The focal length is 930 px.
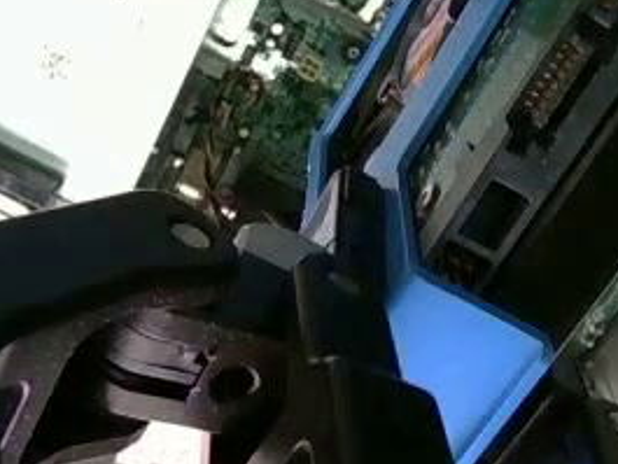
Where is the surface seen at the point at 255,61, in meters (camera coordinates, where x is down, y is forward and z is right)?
(-0.080, 0.455, -0.025)

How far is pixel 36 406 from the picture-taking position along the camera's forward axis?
9.4 cm

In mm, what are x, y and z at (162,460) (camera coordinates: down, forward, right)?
(141, 565, -90)

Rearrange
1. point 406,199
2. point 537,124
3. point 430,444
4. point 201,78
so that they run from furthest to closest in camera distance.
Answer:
point 201,78
point 406,199
point 537,124
point 430,444

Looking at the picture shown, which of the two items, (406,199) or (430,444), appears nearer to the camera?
(430,444)

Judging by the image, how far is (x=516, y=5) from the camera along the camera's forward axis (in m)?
0.150

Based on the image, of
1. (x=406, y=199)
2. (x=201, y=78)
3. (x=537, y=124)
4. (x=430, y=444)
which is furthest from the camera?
(x=201, y=78)

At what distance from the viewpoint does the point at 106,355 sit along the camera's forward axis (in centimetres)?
10.4

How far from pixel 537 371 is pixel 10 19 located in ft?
0.777

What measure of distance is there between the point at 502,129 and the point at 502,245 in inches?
0.67

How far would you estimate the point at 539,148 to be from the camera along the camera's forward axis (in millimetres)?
131

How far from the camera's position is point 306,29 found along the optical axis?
0.447m

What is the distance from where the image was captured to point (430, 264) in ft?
0.459

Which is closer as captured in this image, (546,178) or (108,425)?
(108,425)

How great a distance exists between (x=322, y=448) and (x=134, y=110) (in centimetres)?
24.8

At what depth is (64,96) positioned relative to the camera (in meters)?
0.320

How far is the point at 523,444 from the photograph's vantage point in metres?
0.131

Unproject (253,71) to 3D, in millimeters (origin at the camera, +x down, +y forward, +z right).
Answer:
(-76, 457, -26)

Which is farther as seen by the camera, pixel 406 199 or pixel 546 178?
pixel 406 199

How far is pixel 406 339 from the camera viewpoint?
0.134 metres

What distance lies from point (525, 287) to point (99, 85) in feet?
0.707

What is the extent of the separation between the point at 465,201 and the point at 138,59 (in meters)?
0.202

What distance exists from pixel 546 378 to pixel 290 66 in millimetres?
338
